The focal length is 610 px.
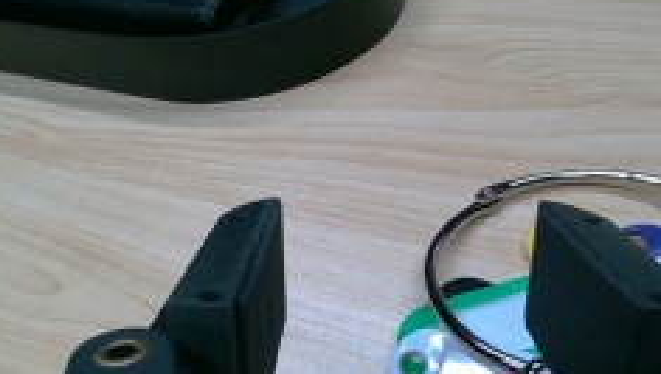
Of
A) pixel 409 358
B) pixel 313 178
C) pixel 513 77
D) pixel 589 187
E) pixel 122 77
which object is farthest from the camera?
pixel 122 77

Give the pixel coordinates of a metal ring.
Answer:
(608, 192)

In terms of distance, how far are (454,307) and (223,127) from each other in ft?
0.414

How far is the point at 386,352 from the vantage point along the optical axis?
0.156 meters

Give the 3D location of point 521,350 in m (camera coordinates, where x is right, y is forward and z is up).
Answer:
(0.045, 0.140, -0.038)

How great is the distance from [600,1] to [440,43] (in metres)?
0.074

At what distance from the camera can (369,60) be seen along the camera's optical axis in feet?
0.846

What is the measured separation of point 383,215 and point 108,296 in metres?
0.088

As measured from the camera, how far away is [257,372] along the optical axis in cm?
7.8

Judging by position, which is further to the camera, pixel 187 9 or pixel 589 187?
pixel 187 9

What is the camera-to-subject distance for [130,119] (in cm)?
25.5

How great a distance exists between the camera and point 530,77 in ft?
0.765

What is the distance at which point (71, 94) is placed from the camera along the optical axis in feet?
0.909

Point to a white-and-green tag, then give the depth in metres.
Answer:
(454, 347), 0.142 metres

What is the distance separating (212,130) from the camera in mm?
240

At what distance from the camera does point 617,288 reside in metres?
0.074

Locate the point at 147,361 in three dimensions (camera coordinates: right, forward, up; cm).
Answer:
(-2.0, 6.7, -1.9)

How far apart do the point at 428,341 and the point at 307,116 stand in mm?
116

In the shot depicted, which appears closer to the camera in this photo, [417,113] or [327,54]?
[417,113]
